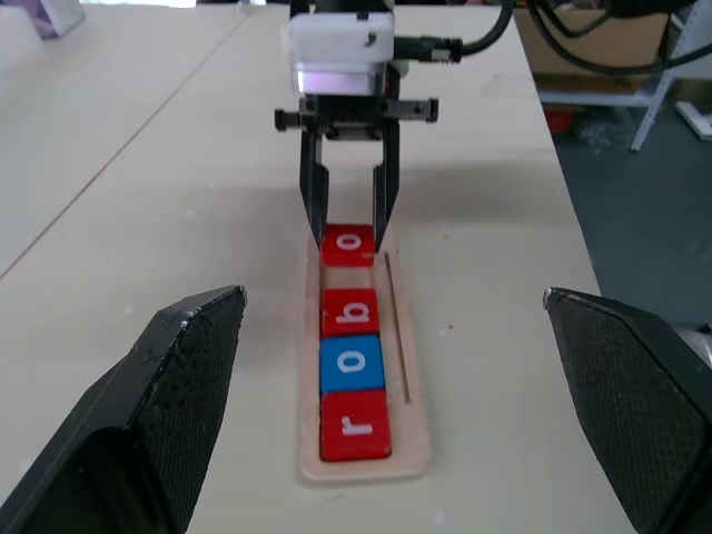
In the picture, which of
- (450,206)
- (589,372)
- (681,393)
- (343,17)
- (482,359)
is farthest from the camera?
(450,206)

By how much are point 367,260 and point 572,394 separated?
0.165m

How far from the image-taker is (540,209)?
1.037 feet

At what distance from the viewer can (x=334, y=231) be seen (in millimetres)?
259

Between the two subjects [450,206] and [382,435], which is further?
[450,206]

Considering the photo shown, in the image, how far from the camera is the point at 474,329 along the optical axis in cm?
24.3

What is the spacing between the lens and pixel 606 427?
7.9cm

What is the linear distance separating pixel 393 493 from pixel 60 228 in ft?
0.933

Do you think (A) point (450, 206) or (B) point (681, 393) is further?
(A) point (450, 206)

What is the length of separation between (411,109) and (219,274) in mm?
152

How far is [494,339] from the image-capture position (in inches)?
9.40

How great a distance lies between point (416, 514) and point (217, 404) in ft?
0.437

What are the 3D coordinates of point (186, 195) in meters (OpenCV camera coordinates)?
(-0.131, -0.057, 0.333)

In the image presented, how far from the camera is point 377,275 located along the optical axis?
10.52 inches

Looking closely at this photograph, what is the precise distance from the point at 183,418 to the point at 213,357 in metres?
0.014

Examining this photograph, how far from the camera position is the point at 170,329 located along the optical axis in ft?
0.232

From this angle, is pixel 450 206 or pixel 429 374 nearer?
pixel 429 374

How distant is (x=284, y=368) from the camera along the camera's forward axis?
228 millimetres

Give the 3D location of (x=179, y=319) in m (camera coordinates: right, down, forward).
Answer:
(-0.030, 0.008, 0.073)

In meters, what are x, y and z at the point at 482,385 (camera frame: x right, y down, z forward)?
(0.063, 0.059, 0.220)

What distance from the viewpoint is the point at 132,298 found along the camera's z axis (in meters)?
0.263

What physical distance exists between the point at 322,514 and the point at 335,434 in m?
0.032

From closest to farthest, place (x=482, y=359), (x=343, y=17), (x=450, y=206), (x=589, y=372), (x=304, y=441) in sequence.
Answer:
1. (x=589, y=372)
2. (x=343, y=17)
3. (x=304, y=441)
4. (x=482, y=359)
5. (x=450, y=206)
